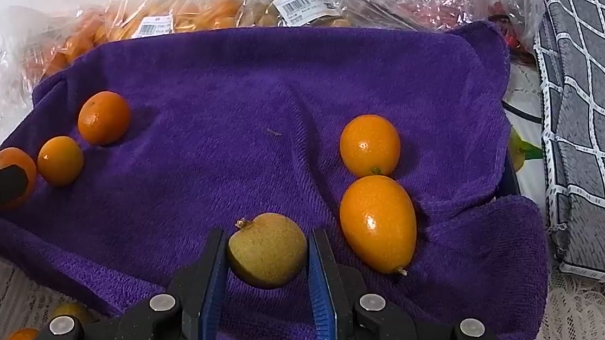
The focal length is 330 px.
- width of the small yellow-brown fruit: 3 cm
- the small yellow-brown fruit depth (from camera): 10 cm
